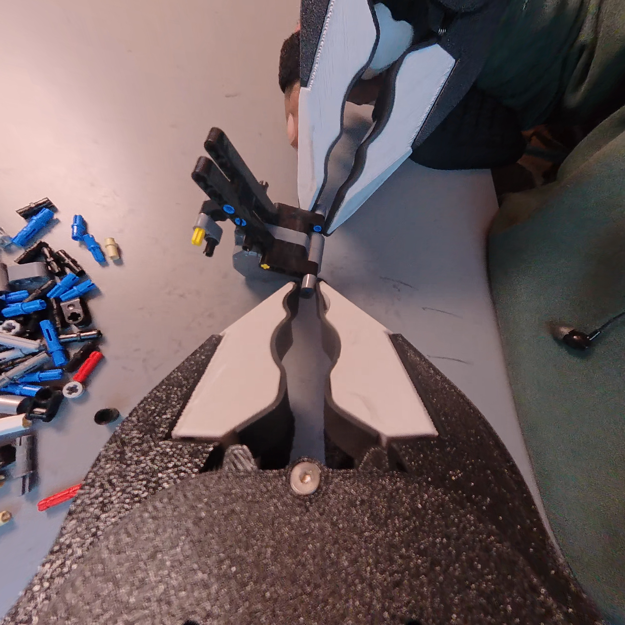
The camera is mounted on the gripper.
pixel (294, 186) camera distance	20 cm.
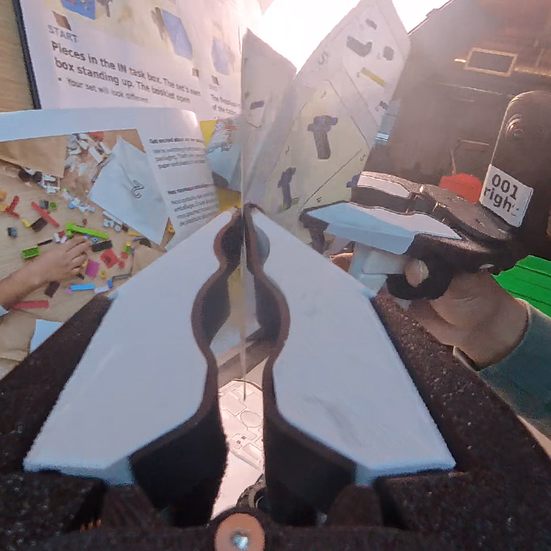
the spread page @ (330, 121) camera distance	22 cm.
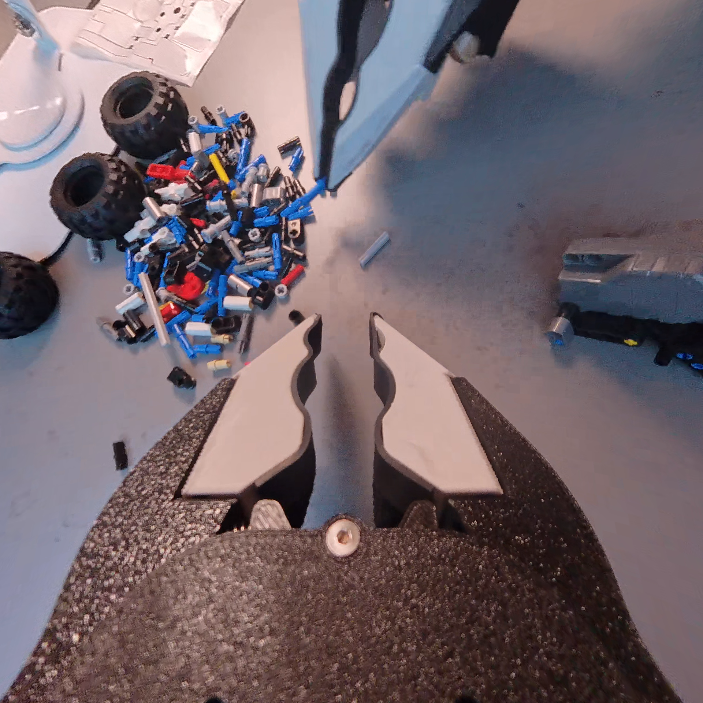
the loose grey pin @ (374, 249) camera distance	17 cm.
